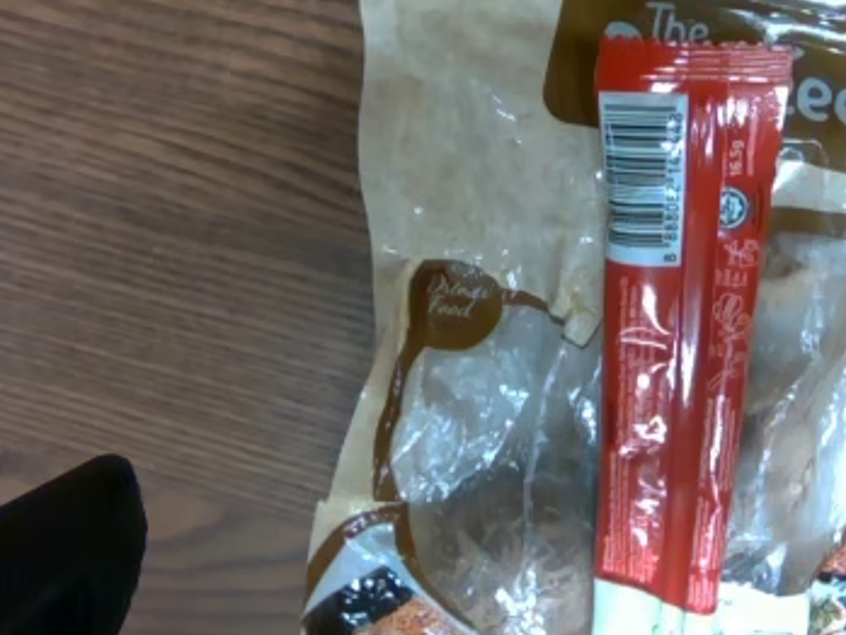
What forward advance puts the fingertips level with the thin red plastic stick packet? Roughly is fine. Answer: The along-axis distance from the fingertips to the thin red plastic stick packet works out to 6cm.
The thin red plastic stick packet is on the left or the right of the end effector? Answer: To center on the thin red plastic stick packet, the arm must translate right.
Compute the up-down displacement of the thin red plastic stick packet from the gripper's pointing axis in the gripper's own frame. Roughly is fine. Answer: The gripper's vertical error to the thin red plastic stick packet, expressed in its own frame, is 3cm up.
